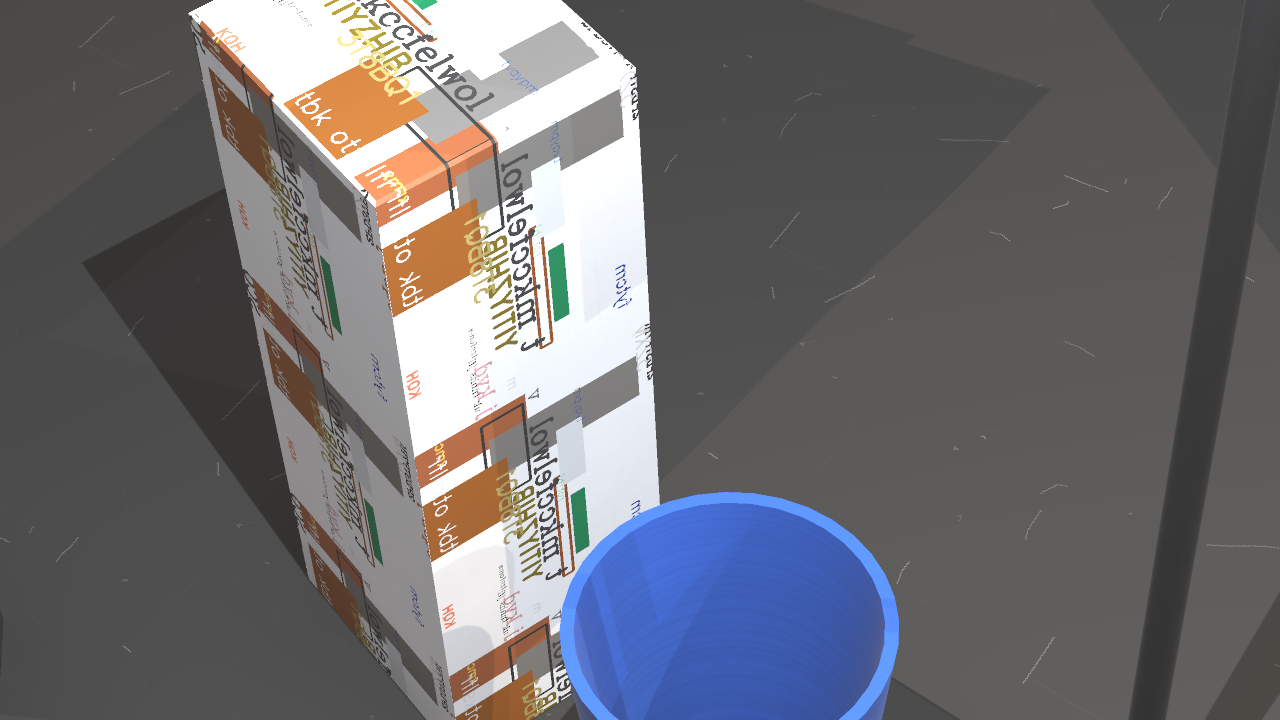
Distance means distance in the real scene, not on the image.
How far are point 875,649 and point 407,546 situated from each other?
116 mm

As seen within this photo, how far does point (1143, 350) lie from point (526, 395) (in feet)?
0.76

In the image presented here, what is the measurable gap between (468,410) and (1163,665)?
0.524 feet

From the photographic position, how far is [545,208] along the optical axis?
600 mm

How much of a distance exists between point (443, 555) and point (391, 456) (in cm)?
3.0

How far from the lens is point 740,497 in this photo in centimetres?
63.1

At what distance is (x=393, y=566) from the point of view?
683 millimetres

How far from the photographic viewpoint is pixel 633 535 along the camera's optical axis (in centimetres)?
62.7

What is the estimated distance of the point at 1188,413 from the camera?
54.2 centimetres

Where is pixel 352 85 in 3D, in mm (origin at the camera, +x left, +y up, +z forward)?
(59, 57, 588)

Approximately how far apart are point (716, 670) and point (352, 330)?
0.405 feet

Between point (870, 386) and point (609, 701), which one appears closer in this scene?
point (609, 701)

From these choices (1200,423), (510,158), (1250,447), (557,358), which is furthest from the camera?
(1250,447)

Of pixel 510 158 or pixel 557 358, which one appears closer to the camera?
pixel 510 158

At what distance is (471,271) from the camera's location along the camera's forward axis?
598 millimetres

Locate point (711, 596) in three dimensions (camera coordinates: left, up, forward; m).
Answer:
(-0.016, -0.054, 0.651)

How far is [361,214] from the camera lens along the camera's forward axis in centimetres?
57.5

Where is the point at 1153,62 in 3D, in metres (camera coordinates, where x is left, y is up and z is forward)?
(-0.158, 0.091, 0.876)

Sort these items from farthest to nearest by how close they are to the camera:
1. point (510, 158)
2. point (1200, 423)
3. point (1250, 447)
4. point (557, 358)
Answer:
1. point (1250, 447)
2. point (557, 358)
3. point (510, 158)
4. point (1200, 423)

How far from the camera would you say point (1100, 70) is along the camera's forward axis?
0.87 metres

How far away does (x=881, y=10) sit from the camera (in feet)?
2.94

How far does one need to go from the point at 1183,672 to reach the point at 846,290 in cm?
15.6

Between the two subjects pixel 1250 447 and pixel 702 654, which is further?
pixel 1250 447
